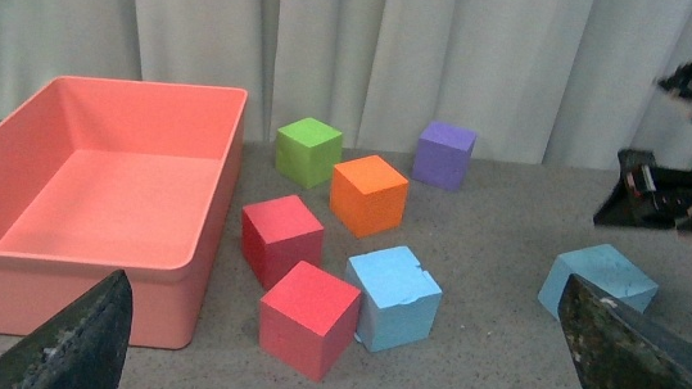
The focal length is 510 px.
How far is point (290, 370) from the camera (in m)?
0.414
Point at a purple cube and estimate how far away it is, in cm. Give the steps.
Pixel: (444, 144)
Endpoints: (434, 185), (451, 125)
Size in the image = √((451 − 434)² + (185 − 125)²) = 62 px
Actual size ≈ 8.1 cm
Distance = focal length × actual size / size in the image = 510 × 8.1 / 62 = 66.6 cm
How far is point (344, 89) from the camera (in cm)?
70.2
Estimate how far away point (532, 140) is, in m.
0.707
